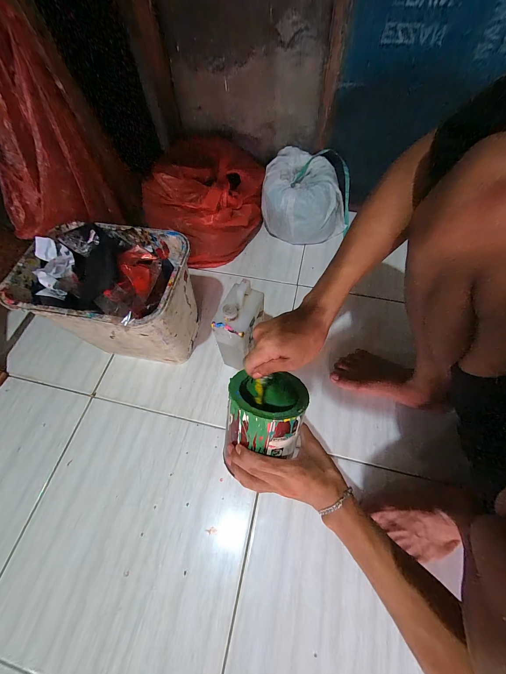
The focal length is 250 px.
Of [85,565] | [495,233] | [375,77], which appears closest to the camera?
[495,233]

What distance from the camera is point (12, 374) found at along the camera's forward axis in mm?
592

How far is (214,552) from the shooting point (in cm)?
43.0

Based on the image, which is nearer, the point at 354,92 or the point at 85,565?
the point at 85,565

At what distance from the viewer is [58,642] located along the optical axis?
0.388m

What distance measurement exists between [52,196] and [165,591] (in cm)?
68.4

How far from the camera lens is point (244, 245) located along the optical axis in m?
0.711

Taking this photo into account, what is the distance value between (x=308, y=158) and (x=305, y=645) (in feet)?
3.246

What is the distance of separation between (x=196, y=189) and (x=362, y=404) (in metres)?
0.624

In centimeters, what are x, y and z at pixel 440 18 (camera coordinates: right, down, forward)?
(35.5, -60.2, 47.8)

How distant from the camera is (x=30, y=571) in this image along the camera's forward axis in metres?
0.433

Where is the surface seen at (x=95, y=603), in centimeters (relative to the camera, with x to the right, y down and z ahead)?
(-25.5, 43.1, 40.9)

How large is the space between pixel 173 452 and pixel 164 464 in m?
0.027

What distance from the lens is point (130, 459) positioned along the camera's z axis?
0.500m

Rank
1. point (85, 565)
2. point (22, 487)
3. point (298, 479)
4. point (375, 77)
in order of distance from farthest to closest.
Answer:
point (375, 77) → point (22, 487) → point (85, 565) → point (298, 479)

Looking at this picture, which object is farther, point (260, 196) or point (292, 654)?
point (260, 196)

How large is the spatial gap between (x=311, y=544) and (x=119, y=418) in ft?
1.453

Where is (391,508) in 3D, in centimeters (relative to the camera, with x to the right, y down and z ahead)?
(23.7, 29.3, 43.3)

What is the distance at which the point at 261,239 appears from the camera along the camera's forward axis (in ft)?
2.479

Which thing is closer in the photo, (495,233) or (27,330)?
(495,233)

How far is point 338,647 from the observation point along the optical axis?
38.4 centimetres

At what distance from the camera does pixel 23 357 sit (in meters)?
0.603

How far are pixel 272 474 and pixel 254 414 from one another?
0.083 m
